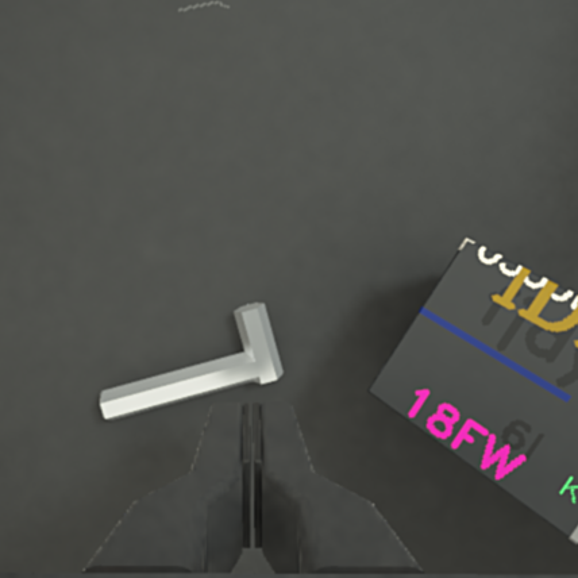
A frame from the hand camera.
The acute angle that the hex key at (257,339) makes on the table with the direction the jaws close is 15°.
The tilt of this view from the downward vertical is 12°.
